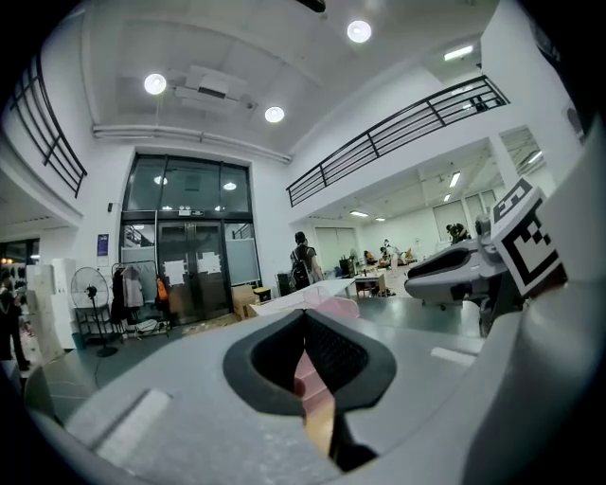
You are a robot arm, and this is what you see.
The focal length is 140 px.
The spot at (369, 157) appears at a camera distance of 285.0 centimetres.
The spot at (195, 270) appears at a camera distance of 302.5 centimetres.
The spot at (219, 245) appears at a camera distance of 353.1 centimetres.
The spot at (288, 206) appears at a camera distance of 497.9 centimetres.
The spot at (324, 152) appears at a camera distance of 381.0 centimetres.
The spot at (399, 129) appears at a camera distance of 223.3 centimetres.
